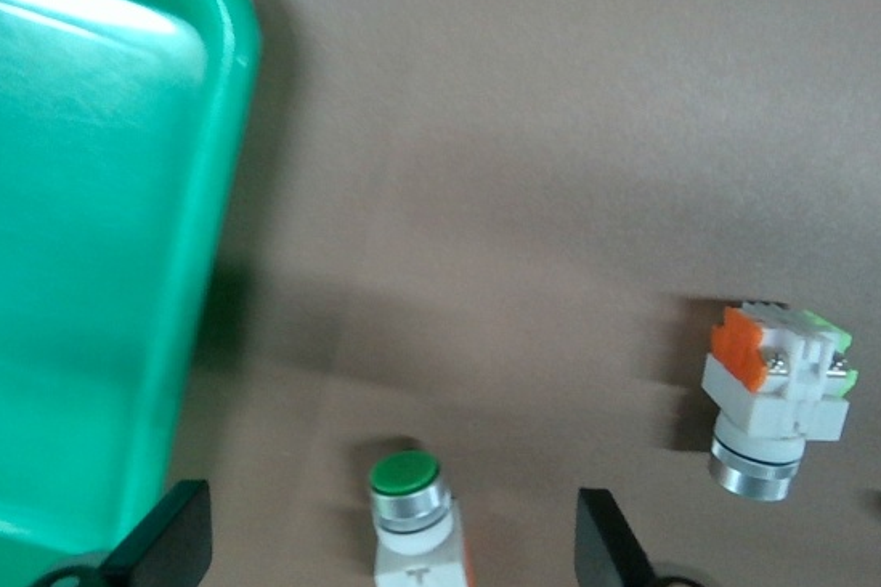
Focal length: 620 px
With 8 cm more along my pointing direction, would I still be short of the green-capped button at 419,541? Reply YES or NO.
NO
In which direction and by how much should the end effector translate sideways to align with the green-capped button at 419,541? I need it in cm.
right 0.5 cm
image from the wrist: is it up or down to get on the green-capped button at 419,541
down
